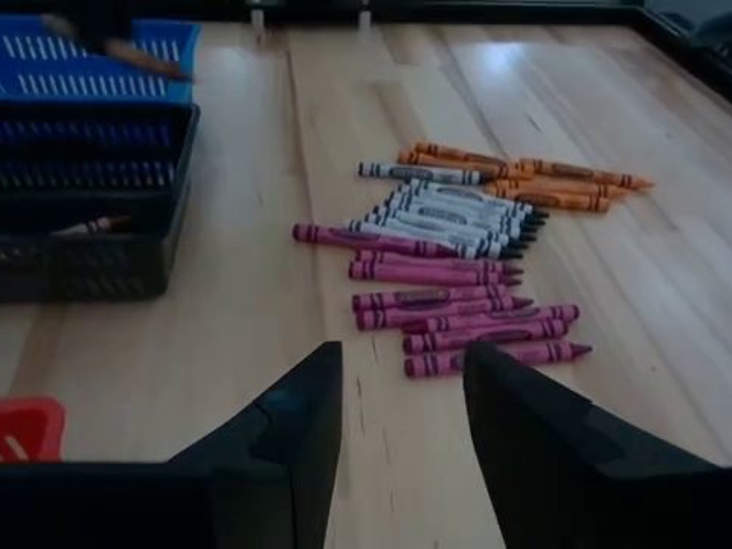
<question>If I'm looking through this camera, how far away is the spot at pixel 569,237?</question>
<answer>The camera's distance to the spot at pixel 569,237 comes out to 30.1 centimetres.</answer>
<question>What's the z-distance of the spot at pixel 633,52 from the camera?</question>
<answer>The camera is separated from the spot at pixel 633,52 by 51.7 centimetres.</answer>
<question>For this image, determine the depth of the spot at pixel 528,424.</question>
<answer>Relative to the camera, the spot at pixel 528,424 sits at a depth of 7.4 centimetres.</answer>
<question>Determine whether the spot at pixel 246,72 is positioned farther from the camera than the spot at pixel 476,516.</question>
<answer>Yes.</answer>
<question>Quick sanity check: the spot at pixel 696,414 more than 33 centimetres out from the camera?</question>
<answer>No.</answer>
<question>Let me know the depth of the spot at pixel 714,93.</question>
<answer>The spot at pixel 714,93 sits 46.1 centimetres from the camera.</answer>
